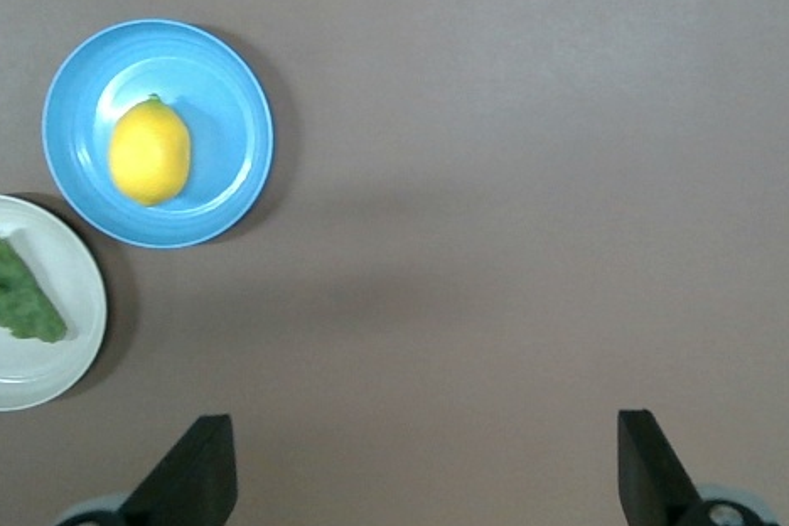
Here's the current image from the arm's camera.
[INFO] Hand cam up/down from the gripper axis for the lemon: up
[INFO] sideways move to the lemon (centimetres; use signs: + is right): -24
